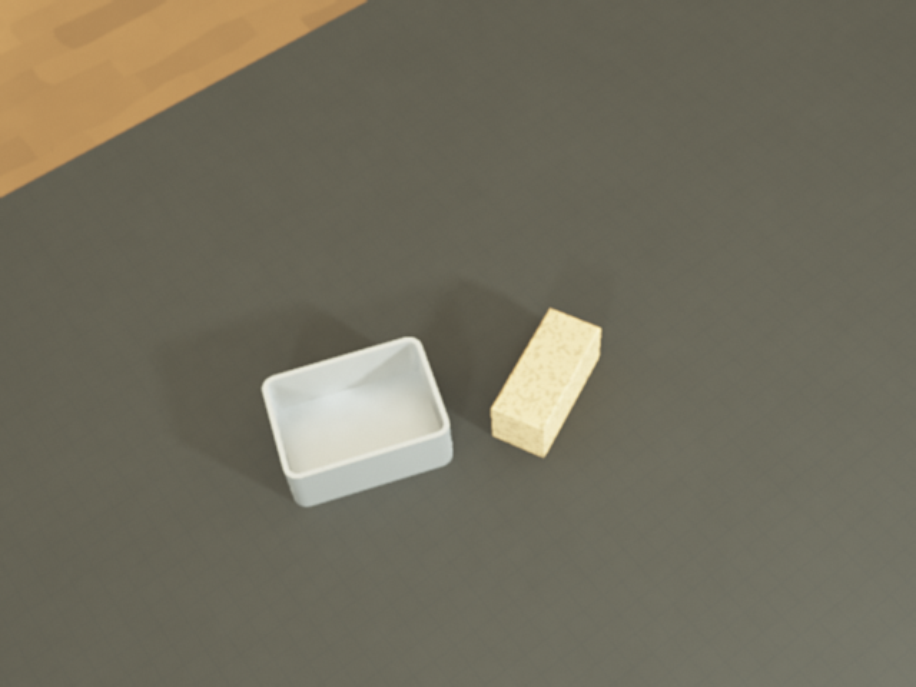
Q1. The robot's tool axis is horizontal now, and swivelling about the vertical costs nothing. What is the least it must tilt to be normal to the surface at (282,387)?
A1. about 0 deg

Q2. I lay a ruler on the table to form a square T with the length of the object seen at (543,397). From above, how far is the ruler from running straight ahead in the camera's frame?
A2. about 62 deg

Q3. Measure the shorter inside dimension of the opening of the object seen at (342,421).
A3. about 5cm

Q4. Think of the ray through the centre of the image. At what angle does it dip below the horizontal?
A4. about 56 deg

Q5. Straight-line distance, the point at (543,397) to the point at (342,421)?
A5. about 9cm

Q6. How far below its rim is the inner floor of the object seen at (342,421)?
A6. about 2cm

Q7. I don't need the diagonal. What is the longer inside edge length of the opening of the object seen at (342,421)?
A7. about 6cm

